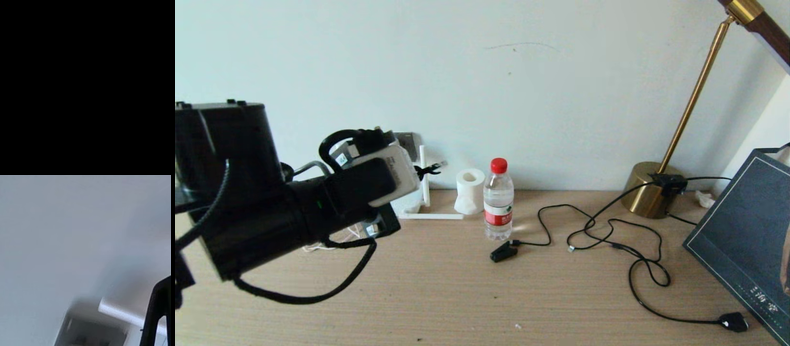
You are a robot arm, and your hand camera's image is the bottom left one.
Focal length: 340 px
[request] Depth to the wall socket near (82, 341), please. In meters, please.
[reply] about 0.42m
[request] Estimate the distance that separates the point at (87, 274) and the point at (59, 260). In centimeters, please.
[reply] about 4cm
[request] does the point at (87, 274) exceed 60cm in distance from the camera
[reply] no
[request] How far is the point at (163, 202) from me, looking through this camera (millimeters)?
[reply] about 418mm
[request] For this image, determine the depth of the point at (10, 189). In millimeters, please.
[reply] about 369mm
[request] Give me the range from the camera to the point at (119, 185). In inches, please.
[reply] about 16in
